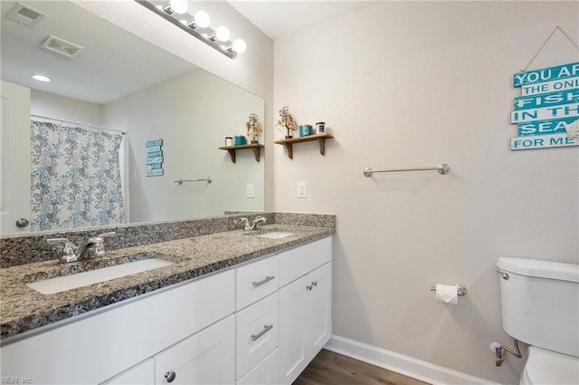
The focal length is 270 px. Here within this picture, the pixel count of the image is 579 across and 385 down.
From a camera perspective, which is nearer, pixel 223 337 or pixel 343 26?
pixel 223 337

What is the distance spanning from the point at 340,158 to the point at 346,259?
71 centimetres

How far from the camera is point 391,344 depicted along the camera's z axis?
5.58 ft

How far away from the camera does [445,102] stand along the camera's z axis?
5.02 feet

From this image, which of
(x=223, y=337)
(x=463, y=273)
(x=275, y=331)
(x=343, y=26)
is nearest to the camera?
(x=223, y=337)

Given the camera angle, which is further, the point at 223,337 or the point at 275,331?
the point at 275,331

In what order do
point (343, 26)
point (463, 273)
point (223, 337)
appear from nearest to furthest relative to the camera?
1. point (223, 337)
2. point (463, 273)
3. point (343, 26)

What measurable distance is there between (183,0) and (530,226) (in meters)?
2.06

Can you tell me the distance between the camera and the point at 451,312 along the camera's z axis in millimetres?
1522

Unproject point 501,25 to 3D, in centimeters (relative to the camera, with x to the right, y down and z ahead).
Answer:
(110, -87, 139)

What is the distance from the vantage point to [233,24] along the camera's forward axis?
1.79m

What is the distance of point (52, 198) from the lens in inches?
40.1

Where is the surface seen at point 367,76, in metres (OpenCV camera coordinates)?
(0.52, -0.77, 1.77)

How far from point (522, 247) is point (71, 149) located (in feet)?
6.94

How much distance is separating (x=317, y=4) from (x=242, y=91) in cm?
75

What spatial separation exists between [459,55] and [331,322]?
1.84 metres

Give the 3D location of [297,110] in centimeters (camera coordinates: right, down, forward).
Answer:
(6, -63, 204)

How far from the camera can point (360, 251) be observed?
5.91 ft

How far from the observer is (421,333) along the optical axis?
5.29ft

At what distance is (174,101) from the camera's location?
57.9 inches

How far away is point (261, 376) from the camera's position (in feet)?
3.84

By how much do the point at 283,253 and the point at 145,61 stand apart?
3.84 ft

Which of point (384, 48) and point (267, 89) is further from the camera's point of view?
point (267, 89)
